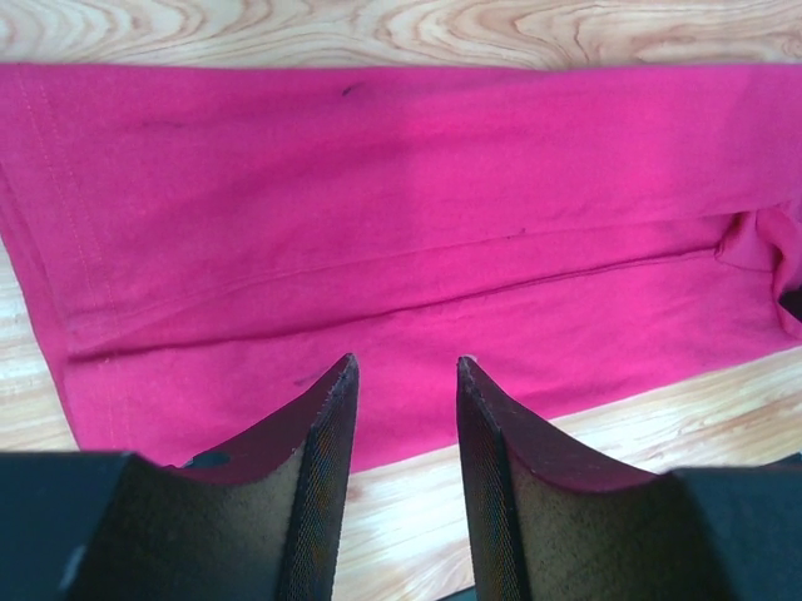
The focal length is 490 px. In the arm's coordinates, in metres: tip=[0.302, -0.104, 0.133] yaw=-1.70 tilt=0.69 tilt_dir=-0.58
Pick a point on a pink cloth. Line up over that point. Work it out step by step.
Pink cloth: at (216, 232)
Spot straight below the gripper: (329, 288)
Error right in the picture ≈ -0.054 m
Error up in the picture ≈ 0.032 m
Picture right, in the arm's axes = (cos(yaw), sin(yaw)) = (cos(-1.70), sin(-1.70)) = (-0.129, -0.992)
Picture up, in the arm's axes = (-sin(yaw), cos(yaw)) = (0.992, -0.129)
Move = error right * picture right + error up * picture up = -0.054 * (-0.129, -0.992) + 0.032 * (0.992, -0.129) = (0.039, 0.049) m
Goal = tip + move = (0.302, -0.104) + (0.039, 0.049) = (0.341, -0.055) m
Distance to move = sqrt(0.039^2 + 0.049^2) = 0.063 m
Lined up already (within 0.02 m)? 0.063 >= 0.02, so no
